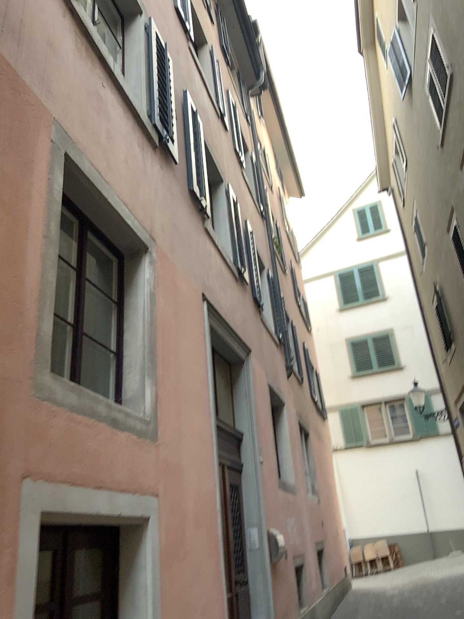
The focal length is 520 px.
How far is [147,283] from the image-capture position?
3.68m

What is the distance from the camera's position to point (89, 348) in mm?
3576

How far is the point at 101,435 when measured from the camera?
2588 millimetres

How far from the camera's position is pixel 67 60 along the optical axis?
9.83ft

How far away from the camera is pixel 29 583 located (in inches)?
75.2

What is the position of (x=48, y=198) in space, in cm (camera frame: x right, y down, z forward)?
(-89, -53, 251)

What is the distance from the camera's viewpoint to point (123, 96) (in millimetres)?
3854

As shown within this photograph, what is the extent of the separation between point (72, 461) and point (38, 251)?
3.13 feet

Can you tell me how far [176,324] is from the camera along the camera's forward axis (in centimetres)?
400

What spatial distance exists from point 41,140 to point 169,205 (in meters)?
1.95

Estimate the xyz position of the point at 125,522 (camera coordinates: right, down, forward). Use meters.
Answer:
(-0.56, 1.12, 2.71)

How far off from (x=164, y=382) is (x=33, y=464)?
61.3 inches

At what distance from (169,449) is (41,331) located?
1.51m

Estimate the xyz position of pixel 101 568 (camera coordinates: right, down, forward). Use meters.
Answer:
(-0.68, 1.35, 2.70)

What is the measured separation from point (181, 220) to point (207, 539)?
8.72 ft

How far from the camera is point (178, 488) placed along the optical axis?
11.4ft

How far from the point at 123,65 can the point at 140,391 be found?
2.91 m

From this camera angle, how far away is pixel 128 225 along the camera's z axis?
11.4 ft
